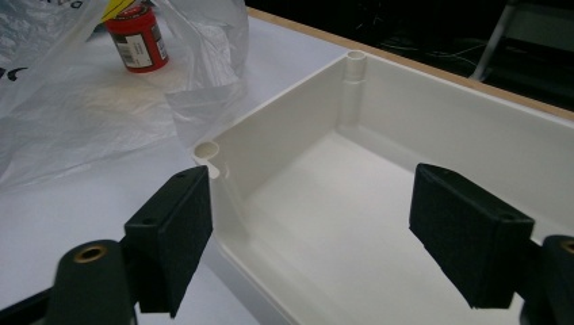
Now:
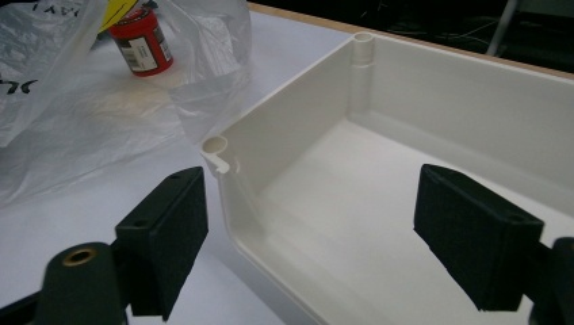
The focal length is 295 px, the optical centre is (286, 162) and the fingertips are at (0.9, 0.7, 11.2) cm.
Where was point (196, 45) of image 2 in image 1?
[196, 54]
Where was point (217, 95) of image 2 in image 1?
[213, 104]
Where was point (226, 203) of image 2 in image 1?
[214, 207]
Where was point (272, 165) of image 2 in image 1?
[261, 172]
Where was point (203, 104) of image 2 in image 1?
[199, 111]
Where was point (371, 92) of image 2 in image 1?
[360, 108]
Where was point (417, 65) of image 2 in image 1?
[405, 86]
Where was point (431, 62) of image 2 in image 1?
[417, 85]
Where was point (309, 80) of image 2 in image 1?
[301, 93]
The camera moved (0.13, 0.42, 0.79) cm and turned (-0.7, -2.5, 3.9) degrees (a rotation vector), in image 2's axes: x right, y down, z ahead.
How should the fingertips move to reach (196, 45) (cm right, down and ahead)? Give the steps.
Match in image 1: (196, 54)
Lens distortion: small
Without the rotation = (196, 54) rotated by (0.7, 2.5, -3.9) degrees = (202, 57)
Shift in y = 57 − 45 = 12 px
Pixels from centre = 57 − 162 = -105 px
Depth = (focal length × move down − pixels from centre × move ahead) ÷ shift = (295 × 0.42 − (-105) × 0.79) ÷ 12 = (123.9 − (-82.95)) ÷ 12 = 206.85 ÷ 12 = 17.2 cm
Right of the camera = (x − centre x) × depth ÷ focal length = (196 − 286) × 17.2 ÷ 295 = -5.2 cm
Down from the camera = (y − centre y) × depth ÷ focal length = (45 − 162) × 17.2 ÷ 295 = -6.8 cm
Offset = (right, down, depth) − fingertips = (-5.2, -6.8, 17.2) − (0.9, 0.7, 11.2) = (-6.1, -7.5, 6.0) cm
Is that point where the fingertips would close? no
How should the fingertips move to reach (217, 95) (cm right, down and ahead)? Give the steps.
Match in image 1: (213, 104)
Lens distortion: small
Without the rotation = (213, 104) rotated by (0.7, 2.5, -3.9) degrees = (223, 105)
Shift in y = 105 − 95 = 10 px
Pixels from centre = 105 − 162 = -57 px
Depth = (focal length × move down − pixels from centre × move ahead) ÷ shift = (295 × 0.42 − (-57) × 0.79) ÷ 10 = (123.9 − (-45.03)) ÷ 10 = 168.93 ÷ 10 = 16.9 cm
Right of the camera = (x − centre x) × depth ÷ focal length = (217 − 286) × 16.9 ÷ 295 = -4.0 cm
Down from the camera = (y − centre y) × depth ÷ focal length = (95 − 162) × 16.9 ÷ 295 = -3.8 cm
Offset = (right, down, depth) − fingertips = (-4.0, -3.8, 16.9) − (0.9, 0.7, 11.2) = (-4.9, -4.5, 5.7) cm
Is that point where the fingertips would close? no
